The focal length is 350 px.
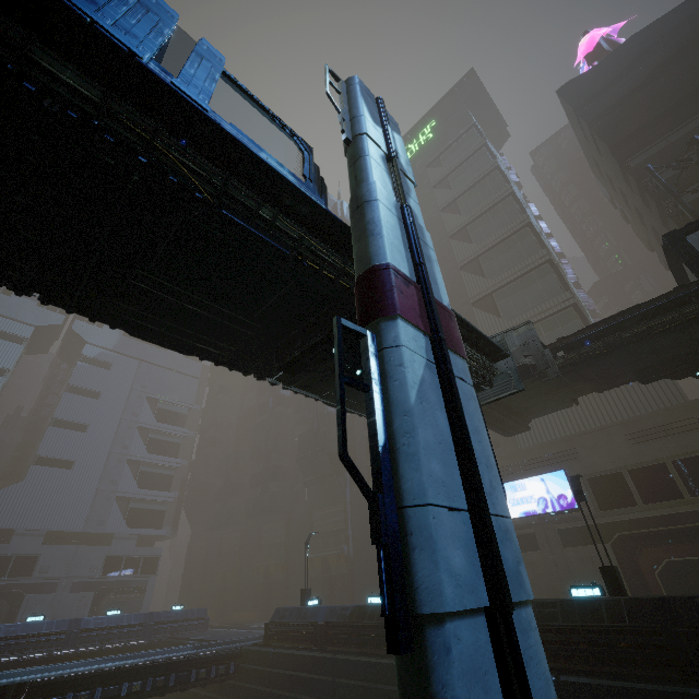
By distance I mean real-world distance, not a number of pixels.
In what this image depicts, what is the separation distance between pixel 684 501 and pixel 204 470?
226 ft

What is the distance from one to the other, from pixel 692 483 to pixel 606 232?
68.7m

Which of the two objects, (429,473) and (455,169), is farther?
(455,169)

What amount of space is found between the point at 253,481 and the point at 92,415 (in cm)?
3070

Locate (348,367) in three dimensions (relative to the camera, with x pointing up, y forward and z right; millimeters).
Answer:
(-350, 6781, -11)

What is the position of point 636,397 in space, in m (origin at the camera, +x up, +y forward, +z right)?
(-3.56, 26.20, 21.49)

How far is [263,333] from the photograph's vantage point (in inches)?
336

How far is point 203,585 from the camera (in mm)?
59000

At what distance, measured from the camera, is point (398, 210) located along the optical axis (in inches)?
285

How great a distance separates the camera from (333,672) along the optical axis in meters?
19.1

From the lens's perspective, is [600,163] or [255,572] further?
[255,572]

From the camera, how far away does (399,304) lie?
5.15 metres

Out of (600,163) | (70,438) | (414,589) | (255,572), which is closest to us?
(414,589)

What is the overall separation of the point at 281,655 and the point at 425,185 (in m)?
58.7

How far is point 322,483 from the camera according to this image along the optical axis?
4503 cm

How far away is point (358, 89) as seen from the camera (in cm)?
958

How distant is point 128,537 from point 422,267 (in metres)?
68.8

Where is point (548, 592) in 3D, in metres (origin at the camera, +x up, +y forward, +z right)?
(-17.83, 25.64, 14.62)

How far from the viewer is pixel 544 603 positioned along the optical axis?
1445cm

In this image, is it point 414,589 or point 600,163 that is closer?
point 414,589

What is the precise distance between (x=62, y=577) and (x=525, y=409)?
63.8 metres

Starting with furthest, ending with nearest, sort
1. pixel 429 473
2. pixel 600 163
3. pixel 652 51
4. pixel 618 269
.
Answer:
pixel 618 269 → pixel 600 163 → pixel 652 51 → pixel 429 473

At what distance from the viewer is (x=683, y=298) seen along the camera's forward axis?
14.3 meters
